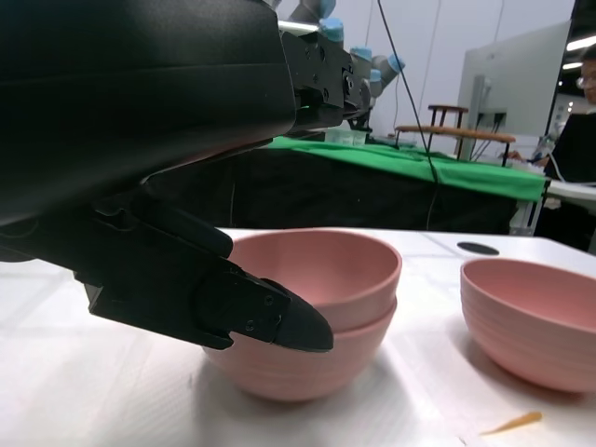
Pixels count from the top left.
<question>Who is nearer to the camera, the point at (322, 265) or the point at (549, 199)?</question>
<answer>point at (322, 265)</answer>
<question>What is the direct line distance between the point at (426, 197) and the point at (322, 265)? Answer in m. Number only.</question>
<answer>0.727</answer>
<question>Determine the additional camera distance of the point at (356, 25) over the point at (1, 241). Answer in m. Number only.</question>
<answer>1.960</answer>
